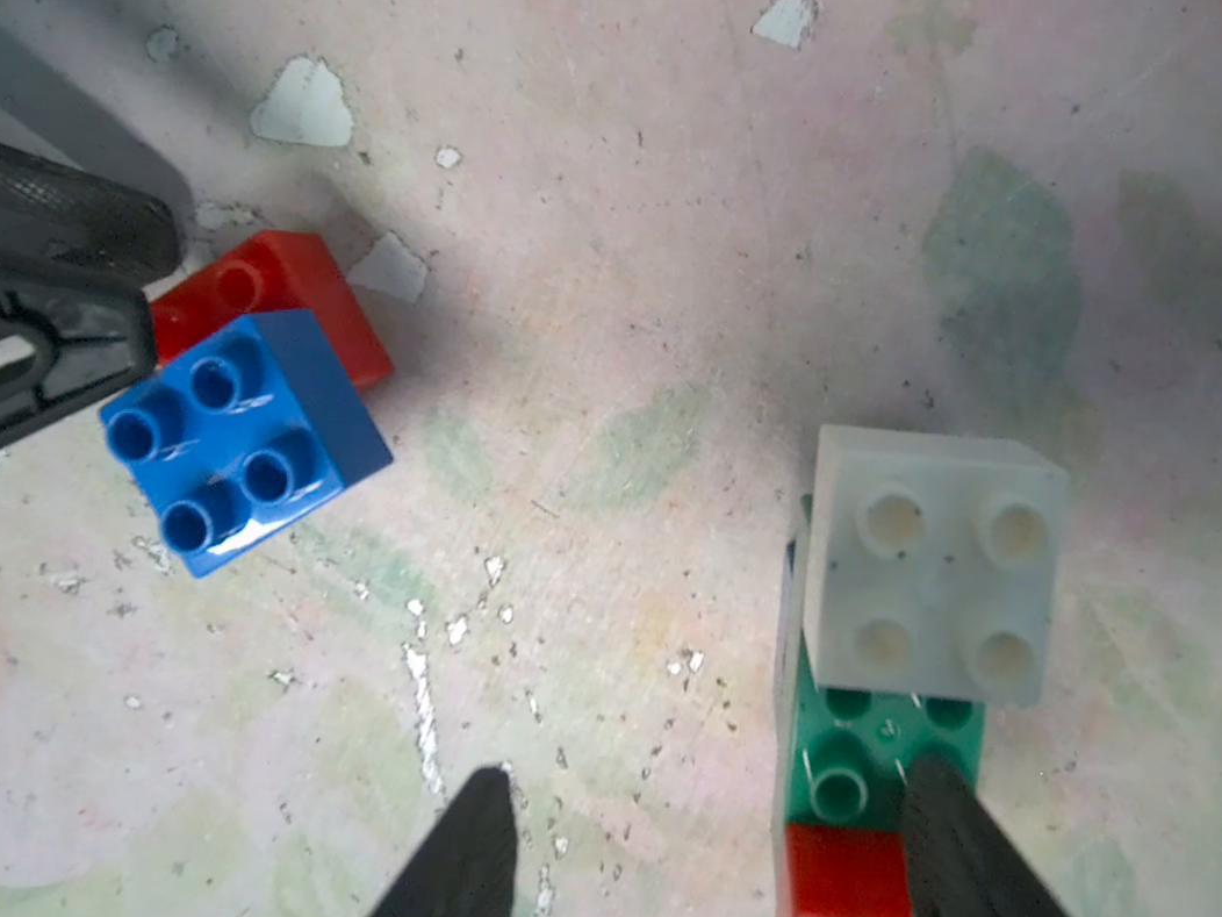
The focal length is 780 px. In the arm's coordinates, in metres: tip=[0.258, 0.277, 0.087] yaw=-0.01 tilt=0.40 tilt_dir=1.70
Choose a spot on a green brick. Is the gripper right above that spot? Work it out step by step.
Green brick: at (862, 737)
Where the gripper would land: (714, 569)
Offset right in the picture ≈ 0.026 m
Offset up in the picture ≈ -0.012 m
Picture right, in the arm's axes = (cos(yaw), sin(yaw)) = (cos(-0.01), sin(-0.01)) = (1.000, -0.010)
Picture up, in the arm's axes = (-sin(yaw), cos(yaw)) = (0.010, 1.000)
Move = offset right × picture right + offset up × picture up = 0.026 × (1.000, -0.010) + (-0.012) × (0.010, 1.000) = (0.026, -0.012) m
New position = tip + move = (0.258, 0.277) + (0.026, -0.012) = (0.284, 0.265) m
Length of the move = √(0.026² + (-0.012)²) = 0.029 m
Lined up (within 0.02 m)? 0.029 ≥ 0.02, so no
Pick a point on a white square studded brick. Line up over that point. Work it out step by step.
White square studded brick: at (932, 552)
Where the gripper would land: (714, 569)
Offset right in the picture ≈ 0.031 m
Offset up in the picture ≈ 0.024 m
Picture right, in the arm's axes = (cos(yaw), sin(yaw)) = (cos(-0.01), sin(-0.01)) = (1.000, -0.010)
Picture up, in the arm's axes = (-sin(yaw), cos(yaw)) = (0.010, 1.000)
Move = offset right × picture right + offset up × picture up = 0.031 × (1.000, -0.010) + 0.024 × (0.010, 1.000) = (0.031, 0.024) m
New position = tip + move = (0.258, 0.277) + (0.031, 0.024) = (0.289, 0.301) m
Length of the move = √(0.031² + 0.024²) = 0.039 m
Already lined up (within 0.02 m)? 0.039 ≥ 0.02, so no
